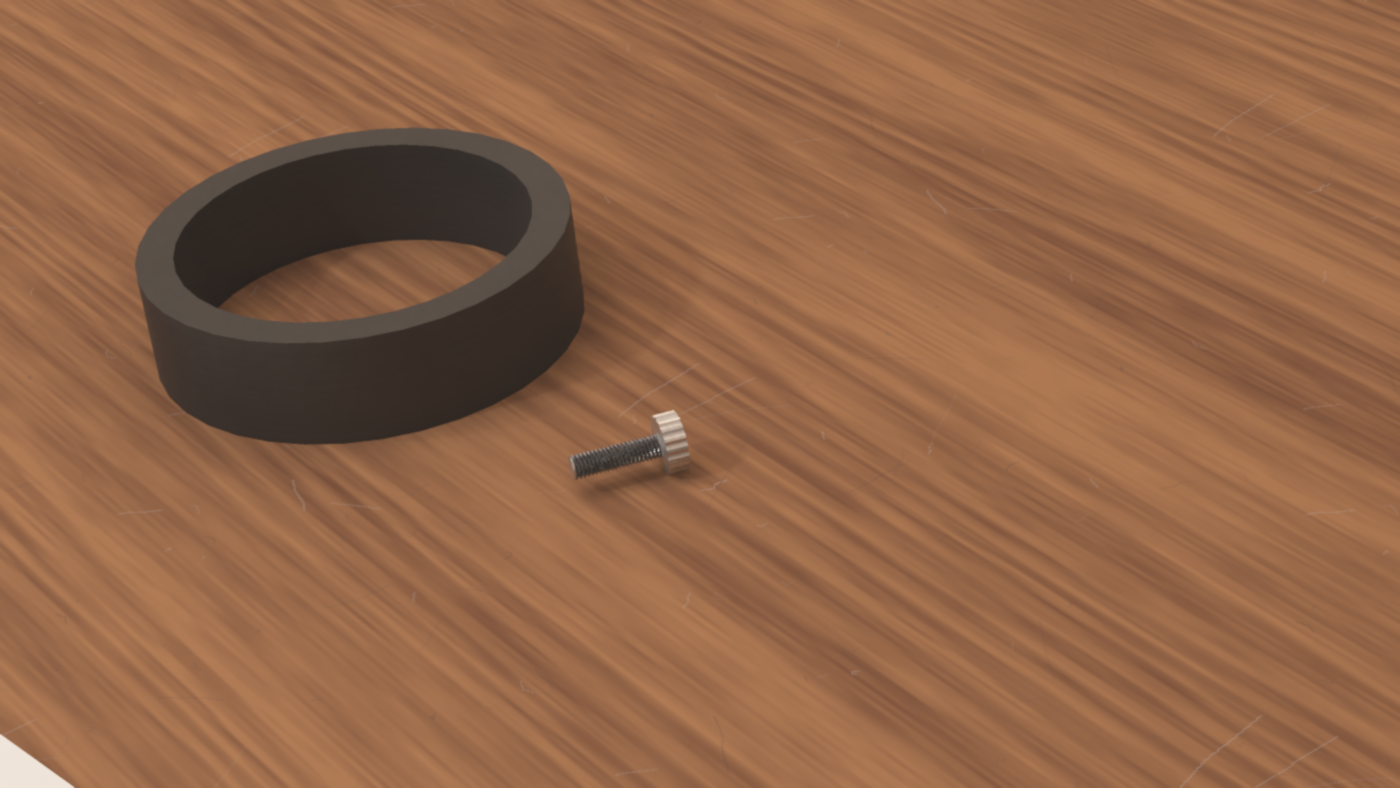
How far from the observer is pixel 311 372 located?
0.651 metres

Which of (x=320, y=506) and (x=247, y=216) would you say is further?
(x=247, y=216)

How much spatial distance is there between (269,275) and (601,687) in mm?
180

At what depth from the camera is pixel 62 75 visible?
82.4 centimetres

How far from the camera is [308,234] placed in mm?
726

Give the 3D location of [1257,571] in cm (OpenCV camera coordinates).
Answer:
(10.1, 3.2, 58.9)

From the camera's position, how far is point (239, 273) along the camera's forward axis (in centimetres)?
71.7

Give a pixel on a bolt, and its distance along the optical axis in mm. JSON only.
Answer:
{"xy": [639, 450], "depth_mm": 633}

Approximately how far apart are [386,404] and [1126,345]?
150mm

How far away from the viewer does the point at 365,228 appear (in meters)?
0.729

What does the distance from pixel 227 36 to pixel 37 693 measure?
0.278 meters

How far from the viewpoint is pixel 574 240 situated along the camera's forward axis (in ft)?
2.254

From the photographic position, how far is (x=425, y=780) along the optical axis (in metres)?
0.563

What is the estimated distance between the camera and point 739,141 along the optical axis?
75.4 cm

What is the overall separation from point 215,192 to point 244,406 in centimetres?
6.6

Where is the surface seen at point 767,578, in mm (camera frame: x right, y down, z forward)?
(12, 34, 604)

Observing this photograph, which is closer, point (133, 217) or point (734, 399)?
point (734, 399)

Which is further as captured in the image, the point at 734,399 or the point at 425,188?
the point at 425,188
